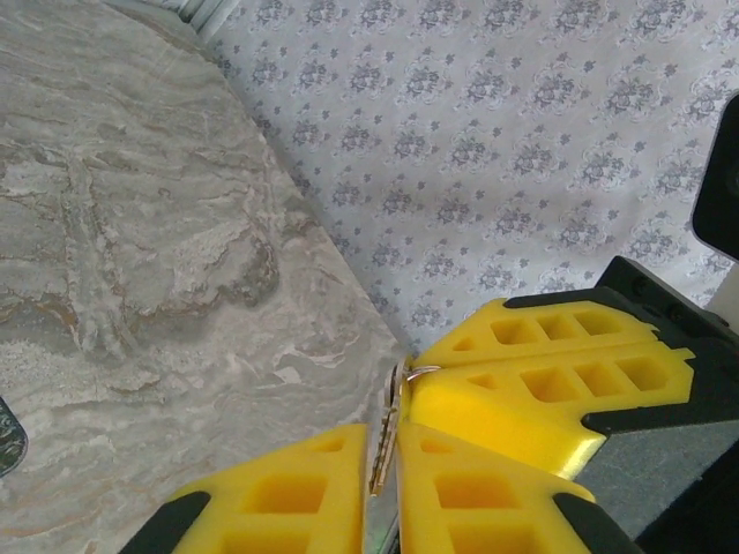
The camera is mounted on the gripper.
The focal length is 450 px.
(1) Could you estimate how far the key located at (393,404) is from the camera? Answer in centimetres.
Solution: ~10.5cm
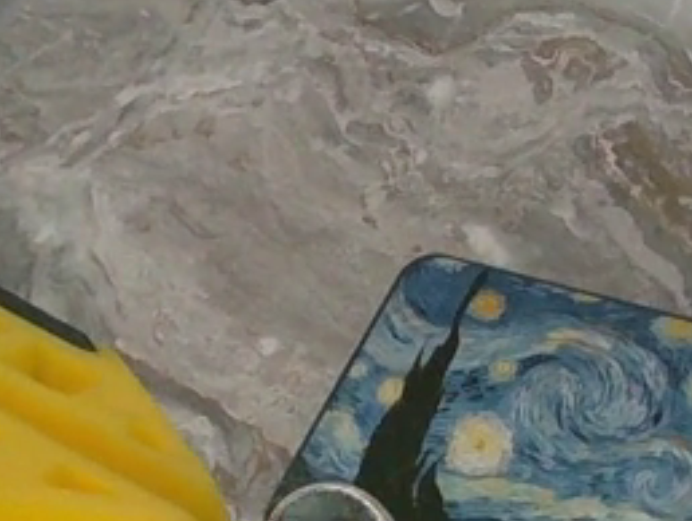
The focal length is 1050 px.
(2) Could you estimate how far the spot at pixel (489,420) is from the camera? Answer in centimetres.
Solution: ~35.6cm
